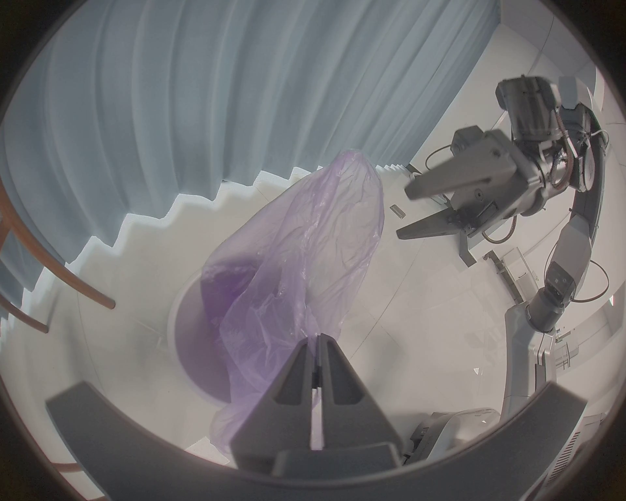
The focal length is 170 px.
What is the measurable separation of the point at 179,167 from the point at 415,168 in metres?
2.578

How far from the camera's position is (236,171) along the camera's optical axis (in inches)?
23.87

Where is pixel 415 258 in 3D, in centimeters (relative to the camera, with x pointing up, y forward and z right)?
(-3.7, 86.9, 57.8)

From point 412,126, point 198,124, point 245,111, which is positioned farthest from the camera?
point 412,126

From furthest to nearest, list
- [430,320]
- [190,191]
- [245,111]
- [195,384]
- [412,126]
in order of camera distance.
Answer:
[412,126] → [430,320] → [190,191] → [245,111] → [195,384]

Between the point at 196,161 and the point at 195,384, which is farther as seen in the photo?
the point at 196,161

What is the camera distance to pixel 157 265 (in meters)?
0.397

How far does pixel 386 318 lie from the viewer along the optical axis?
1.903 feet

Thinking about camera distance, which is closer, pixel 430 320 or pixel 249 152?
pixel 249 152

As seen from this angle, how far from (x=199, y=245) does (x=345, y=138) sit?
922 mm

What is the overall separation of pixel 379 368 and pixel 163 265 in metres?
0.748

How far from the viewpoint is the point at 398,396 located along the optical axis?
1.377 feet

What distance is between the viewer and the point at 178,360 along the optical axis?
0.149m

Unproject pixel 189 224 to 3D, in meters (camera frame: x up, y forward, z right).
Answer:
(0.094, 0.511, -0.433)

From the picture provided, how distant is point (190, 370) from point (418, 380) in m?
0.709

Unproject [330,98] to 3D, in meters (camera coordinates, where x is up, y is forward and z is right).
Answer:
(0.690, 0.599, 0.080)

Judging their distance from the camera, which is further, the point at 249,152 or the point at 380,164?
the point at 380,164

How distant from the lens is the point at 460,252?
1178 millimetres

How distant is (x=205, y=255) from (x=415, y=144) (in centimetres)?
228.0

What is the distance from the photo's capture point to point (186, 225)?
19.84 inches

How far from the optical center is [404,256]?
839mm

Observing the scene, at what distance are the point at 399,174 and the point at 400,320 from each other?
5.803ft

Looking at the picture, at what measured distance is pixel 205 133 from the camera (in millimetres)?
370
